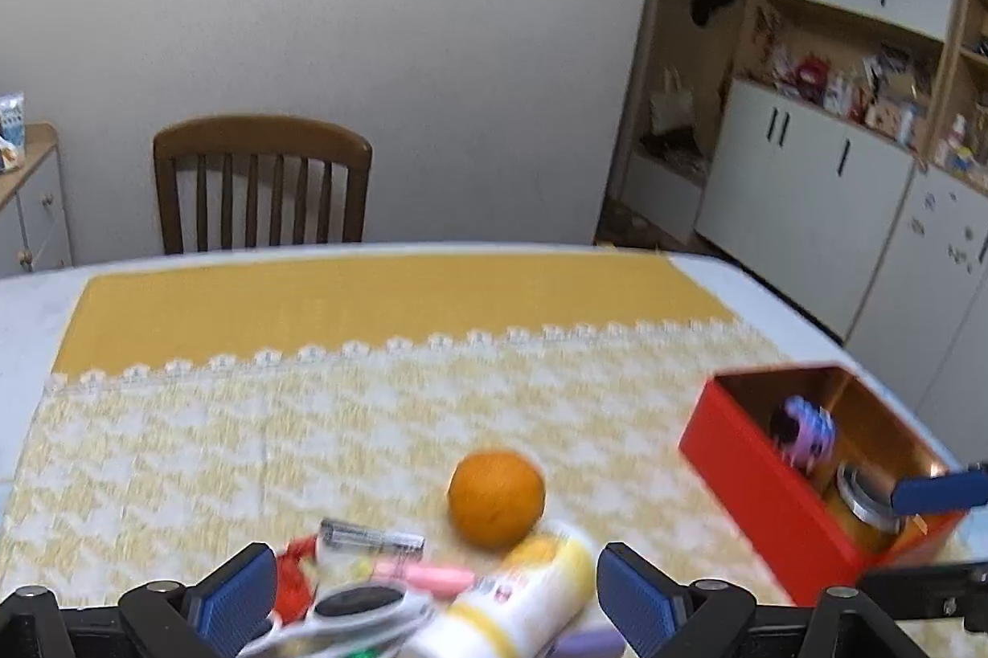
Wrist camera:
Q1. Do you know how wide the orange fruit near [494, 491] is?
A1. 5.1 centimeters

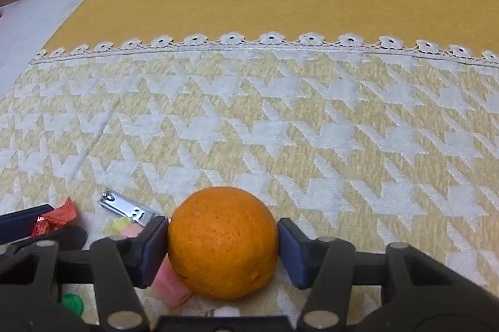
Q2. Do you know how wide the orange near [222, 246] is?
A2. 4.3 centimeters

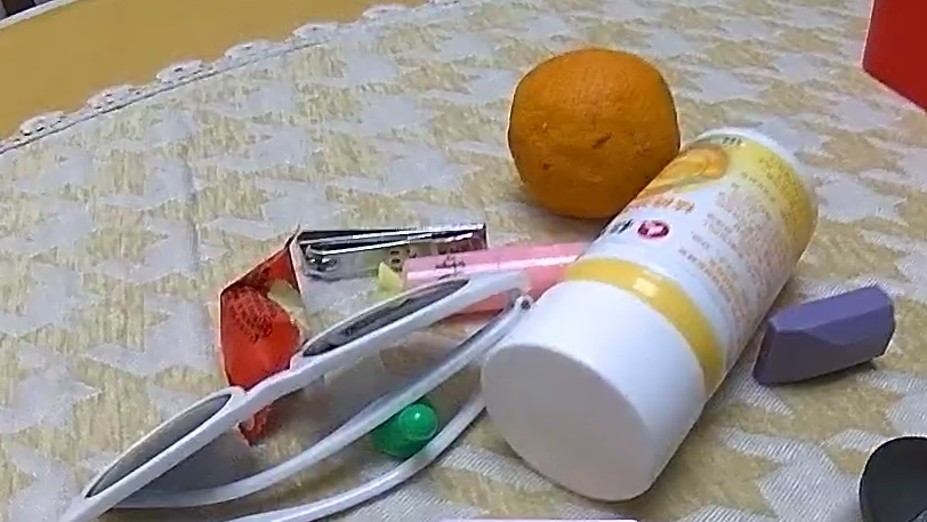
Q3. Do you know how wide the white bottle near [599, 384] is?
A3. 4.1 centimeters

